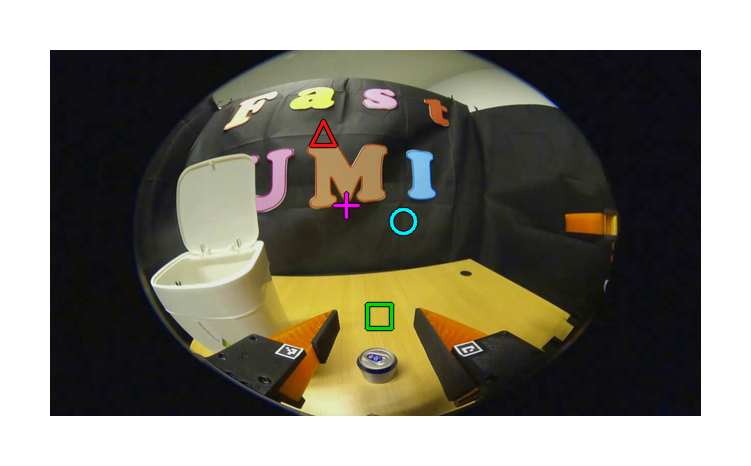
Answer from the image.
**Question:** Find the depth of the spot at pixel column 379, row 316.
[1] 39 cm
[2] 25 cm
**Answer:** 1

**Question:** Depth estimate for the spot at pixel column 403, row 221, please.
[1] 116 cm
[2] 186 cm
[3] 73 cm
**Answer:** 3

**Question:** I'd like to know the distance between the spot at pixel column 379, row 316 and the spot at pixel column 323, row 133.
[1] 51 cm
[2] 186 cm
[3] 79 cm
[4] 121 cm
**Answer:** 3

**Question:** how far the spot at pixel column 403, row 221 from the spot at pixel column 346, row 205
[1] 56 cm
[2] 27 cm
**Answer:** 2

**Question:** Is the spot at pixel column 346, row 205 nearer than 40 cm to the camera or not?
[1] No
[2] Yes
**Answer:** 1

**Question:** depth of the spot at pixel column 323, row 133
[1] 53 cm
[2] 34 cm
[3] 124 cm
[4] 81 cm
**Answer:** 1

